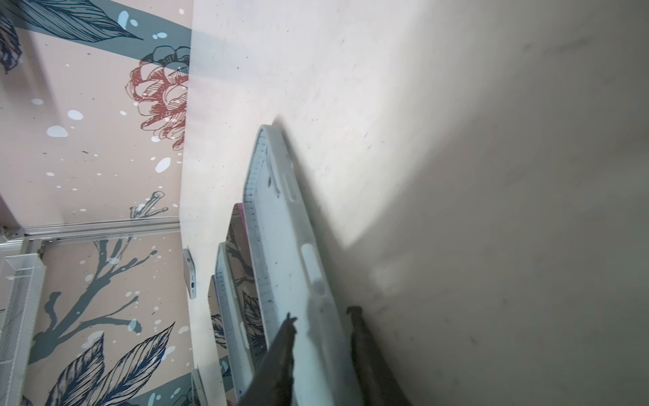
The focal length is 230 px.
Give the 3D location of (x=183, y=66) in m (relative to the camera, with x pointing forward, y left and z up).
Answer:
(0.481, 0.296, 0.263)

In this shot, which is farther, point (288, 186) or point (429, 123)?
point (288, 186)

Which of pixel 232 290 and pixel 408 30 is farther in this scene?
pixel 232 290

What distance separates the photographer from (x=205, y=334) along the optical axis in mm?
429

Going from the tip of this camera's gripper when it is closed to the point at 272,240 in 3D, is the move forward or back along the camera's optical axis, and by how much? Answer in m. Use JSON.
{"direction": "forward", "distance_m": 0.050}

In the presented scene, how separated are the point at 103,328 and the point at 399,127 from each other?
90.9 cm

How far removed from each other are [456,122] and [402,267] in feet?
0.150

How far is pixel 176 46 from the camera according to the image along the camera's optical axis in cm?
45.1

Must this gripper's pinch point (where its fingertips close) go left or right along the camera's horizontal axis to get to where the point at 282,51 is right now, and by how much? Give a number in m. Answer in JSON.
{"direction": "left", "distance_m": 0.024}

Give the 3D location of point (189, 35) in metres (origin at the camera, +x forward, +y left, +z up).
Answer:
(0.444, 0.261, 0.299)

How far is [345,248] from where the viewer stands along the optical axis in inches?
3.98

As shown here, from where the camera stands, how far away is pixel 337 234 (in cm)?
10.5

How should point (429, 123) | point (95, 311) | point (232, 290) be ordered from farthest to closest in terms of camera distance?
1. point (95, 311)
2. point (232, 290)
3. point (429, 123)

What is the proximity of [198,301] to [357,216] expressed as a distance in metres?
0.537

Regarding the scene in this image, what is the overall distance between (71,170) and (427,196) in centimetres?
83.1

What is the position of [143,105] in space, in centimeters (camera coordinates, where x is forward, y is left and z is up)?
(51.5, 40.8, 19.8)

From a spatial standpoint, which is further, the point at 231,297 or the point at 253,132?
the point at 231,297

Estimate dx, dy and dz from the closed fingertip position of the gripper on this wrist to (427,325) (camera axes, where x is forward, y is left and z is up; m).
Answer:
(-0.022, -0.034, 0.013)

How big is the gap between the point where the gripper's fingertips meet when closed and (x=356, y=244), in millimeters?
36

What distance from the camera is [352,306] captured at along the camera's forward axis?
0.321 feet

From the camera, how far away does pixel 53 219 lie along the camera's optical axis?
2.146ft

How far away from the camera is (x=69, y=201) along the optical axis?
632 mm

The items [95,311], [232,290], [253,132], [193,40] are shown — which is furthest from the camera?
[95,311]

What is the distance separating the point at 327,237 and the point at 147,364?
0.817 meters

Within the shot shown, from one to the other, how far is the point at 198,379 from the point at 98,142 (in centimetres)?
56.6

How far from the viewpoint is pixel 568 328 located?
47 millimetres

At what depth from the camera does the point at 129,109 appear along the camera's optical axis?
20.17 inches
